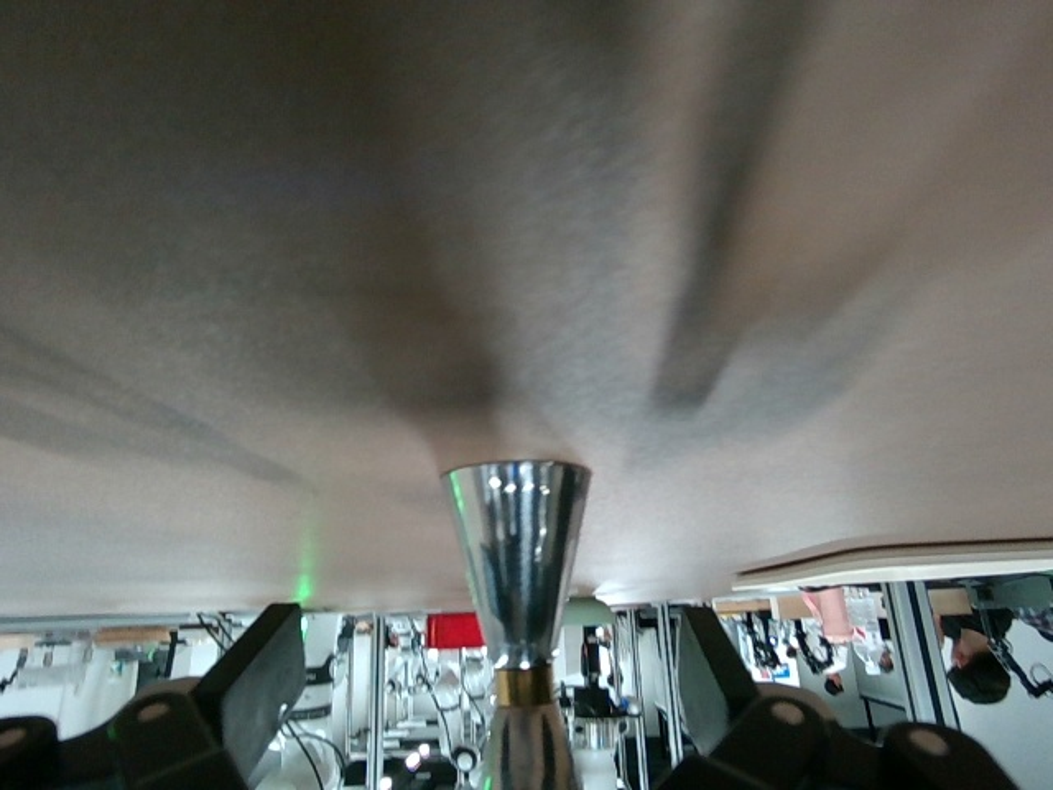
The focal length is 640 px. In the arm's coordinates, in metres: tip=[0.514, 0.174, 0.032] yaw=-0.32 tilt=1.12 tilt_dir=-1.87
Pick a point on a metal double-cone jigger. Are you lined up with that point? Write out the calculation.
Metal double-cone jigger: pixel (517, 509)
Spot straight below the gripper: (491, 643)
Error right in the image: about 0.009 m
Error up in the image: about 0.018 m
Image right, in the arm's axes = (cos(yaw), sin(yaw)) = (cos(-0.32), sin(-0.32)) = (0.949, -0.315)
Image up, in the arm's axes = (-sin(yaw), cos(yaw)) = (0.315, 0.949)
Move = error right * image right + error up * image up = 0.009 * (0.949, -0.315) + 0.018 * (0.315, 0.949) = (0.014, 0.014) m
Goal = tip + move = (0.514, 0.174) + (0.014, 0.014) = (0.528, 0.188) m
Length of the move = sqrt(0.014^2 + 0.014^2) = 0.01980 m
Lined up (within 0.02 m)? 0.01980 < 0.02, so yes
